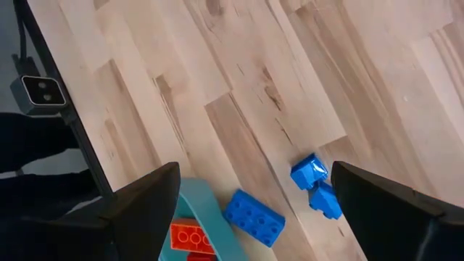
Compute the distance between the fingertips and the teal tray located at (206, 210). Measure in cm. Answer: 15.7
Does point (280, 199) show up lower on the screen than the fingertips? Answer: yes
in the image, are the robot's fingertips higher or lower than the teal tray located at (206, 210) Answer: higher
